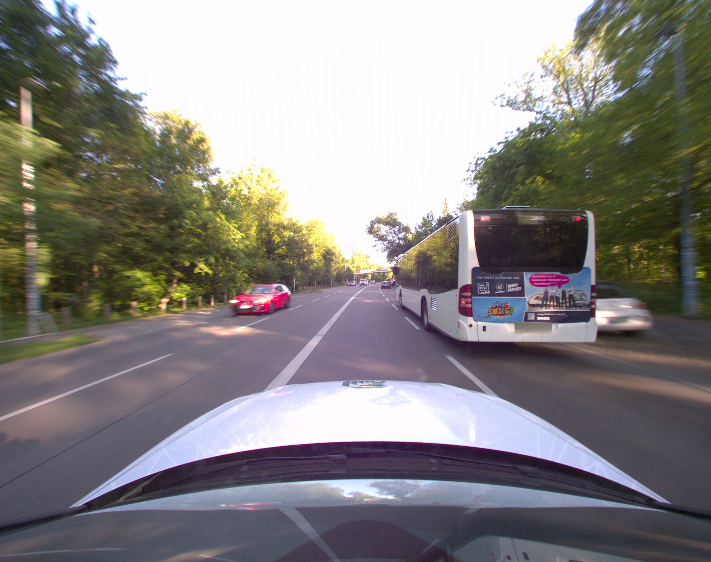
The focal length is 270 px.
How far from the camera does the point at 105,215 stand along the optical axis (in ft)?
40.7

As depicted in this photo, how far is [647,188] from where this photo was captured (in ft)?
26.8

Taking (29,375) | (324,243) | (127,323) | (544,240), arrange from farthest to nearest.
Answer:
(324,243)
(127,323)
(29,375)
(544,240)

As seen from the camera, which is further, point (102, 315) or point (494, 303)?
point (102, 315)

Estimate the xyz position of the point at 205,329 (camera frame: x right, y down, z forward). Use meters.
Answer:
(-5.18, 1.67, 8.90)

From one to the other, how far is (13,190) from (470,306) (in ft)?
33.0

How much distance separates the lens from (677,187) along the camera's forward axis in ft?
27.4

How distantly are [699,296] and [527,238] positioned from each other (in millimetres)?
11352

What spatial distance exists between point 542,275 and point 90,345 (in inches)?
417

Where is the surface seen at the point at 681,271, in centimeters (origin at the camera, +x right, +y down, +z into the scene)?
(1194, -29, 988)

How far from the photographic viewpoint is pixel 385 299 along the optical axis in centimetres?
2093

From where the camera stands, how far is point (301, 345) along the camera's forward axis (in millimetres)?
6303

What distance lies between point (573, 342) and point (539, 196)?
2.51 meters

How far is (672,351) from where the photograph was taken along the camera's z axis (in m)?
5.30

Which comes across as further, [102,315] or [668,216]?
[102,315]

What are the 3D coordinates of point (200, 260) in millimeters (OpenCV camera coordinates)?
(-10130, -1212, 16821)

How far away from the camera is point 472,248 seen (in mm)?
4392

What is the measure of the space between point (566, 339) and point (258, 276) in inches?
1301

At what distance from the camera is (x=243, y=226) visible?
26758 millimetres

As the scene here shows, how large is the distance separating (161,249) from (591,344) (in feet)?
63.7

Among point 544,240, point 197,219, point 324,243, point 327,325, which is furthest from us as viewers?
point 324,243

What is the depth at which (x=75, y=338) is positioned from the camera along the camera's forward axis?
24.2ft

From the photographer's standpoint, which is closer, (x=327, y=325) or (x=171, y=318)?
(x=327, y=325)
